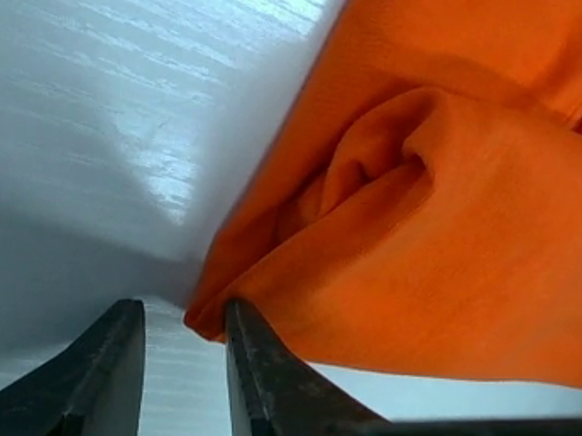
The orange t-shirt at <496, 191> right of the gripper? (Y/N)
Y
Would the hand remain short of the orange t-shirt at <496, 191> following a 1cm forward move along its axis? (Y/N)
Y
